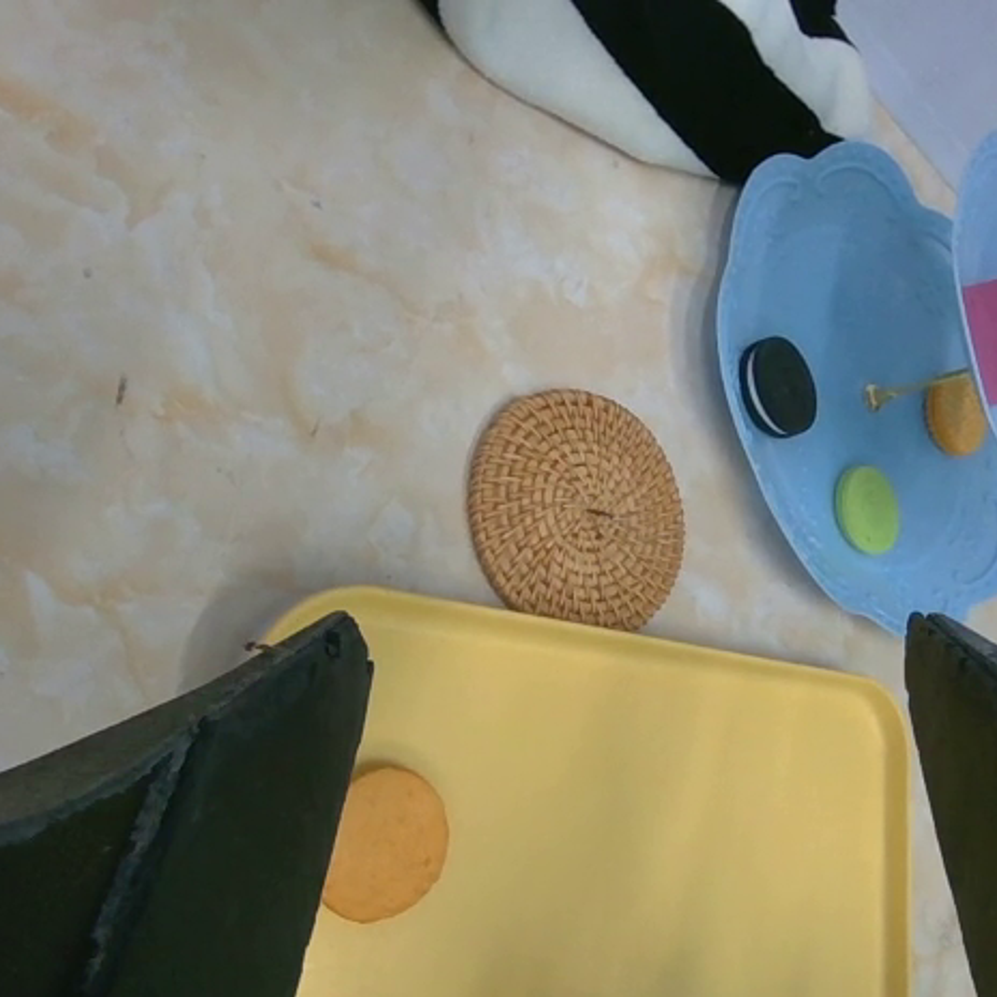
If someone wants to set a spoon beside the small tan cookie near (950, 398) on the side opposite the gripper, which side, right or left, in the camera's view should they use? Right.
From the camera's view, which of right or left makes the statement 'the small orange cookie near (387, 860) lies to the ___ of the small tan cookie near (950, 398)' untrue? Right.
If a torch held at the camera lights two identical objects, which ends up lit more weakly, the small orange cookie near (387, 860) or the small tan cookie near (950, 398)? The small tan cookie.
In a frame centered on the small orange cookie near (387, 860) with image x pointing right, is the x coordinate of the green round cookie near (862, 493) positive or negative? Positive.
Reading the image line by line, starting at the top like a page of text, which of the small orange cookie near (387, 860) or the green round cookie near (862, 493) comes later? The small orange cookie.
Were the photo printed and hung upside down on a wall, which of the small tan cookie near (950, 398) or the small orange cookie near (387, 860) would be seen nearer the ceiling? The small orange cookie.
